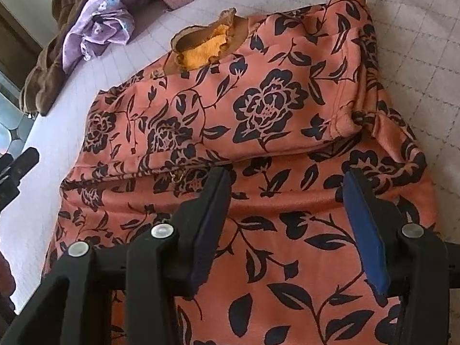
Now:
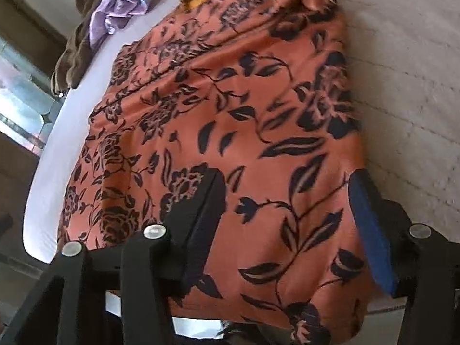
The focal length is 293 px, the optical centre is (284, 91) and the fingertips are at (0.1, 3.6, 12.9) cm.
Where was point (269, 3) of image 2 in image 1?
[313, 110]
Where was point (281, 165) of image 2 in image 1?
out of view
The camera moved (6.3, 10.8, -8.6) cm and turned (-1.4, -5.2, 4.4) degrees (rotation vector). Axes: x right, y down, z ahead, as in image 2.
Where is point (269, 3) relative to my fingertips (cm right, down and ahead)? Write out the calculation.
In image 1: (313, 110)
Lens distortion: small
Corrected for the turn = (313, 110) rotated by (1.4, 5.2, -4.4) degrees = (341, 100)
Shift in y = 100 - 3 = 97 px
Pixels from centre = 100 - 91 = 9 px
Depth = (focal length * move down - pixels from centre * move ahead) / shift = (293 * 10.8 - 9 * (-8.6)) / 97 = (3164.4 - (-77.4)) / 97 = 3241.8 / 97 = 33.4 cm
Right of the camera: about -1.7 cm
Down from the camera: about -10.4 cm
Offset = (right, down, depth) - fingertips = (-1.7, -10.4, 33.4) - (0.1, 3.6, 12.9) = (-1.8, -14.0, 20.5) cm
Between the fingers? no
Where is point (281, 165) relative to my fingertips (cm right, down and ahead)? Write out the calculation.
In image 1: out of view, so can't triangulate
Depth by eye: about 18.5 cm
Right of the camera = (x - centre x) * depth / focal length = (281 - 284) * 18.5 / 293 = -0.2 cm
Down from the camera = (y - centre y) * depth / focal length = (165 - 91) * 18.5 / 293 = 4.7 cm
Offset = (right, down, depth) - fingertips = (-0.2, 4.7, 18.5) - (0.1, 3.6, 12.9) = (-0.3, 1.1, 5.6) cm
Between the fingers? no
